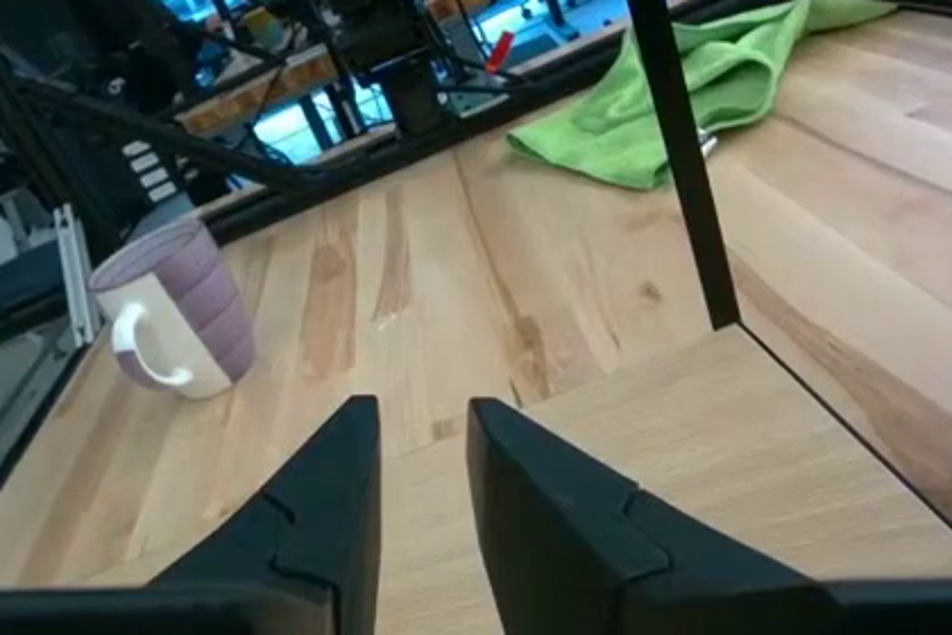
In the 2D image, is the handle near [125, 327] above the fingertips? yes
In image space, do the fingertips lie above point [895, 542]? yes
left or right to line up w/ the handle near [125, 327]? left
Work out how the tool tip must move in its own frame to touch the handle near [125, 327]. 157mm left / 114mm down / 312mm forward
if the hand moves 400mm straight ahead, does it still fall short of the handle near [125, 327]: no
